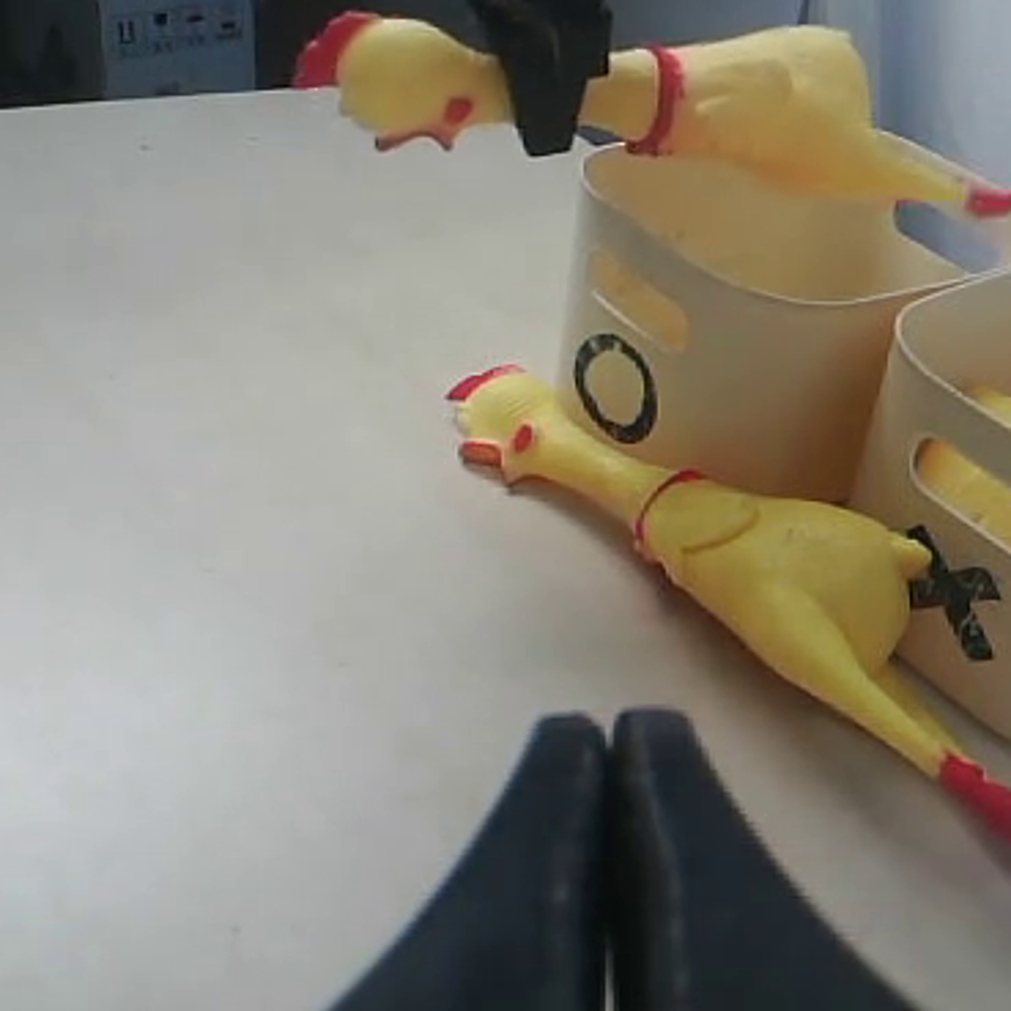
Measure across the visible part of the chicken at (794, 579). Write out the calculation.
Real size ≈ 7.1 cm
Edges: (749, 645), (843, 510)
Size in the image = √((843 - 749)² + (645 - 510)²) = 165 px
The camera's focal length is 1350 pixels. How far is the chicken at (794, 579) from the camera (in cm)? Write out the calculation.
Depth = focal length · real size / size in the image = 1350 · 7.1 / 165 = 58.1 cm
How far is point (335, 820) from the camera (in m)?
0.495
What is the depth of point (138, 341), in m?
0.736
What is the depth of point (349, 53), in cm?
51.3
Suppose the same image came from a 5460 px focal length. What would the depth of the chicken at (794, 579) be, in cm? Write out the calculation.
Depth = focal length · real size / size in the image = 5460 · 7.1 / 165 = 234.9 cm
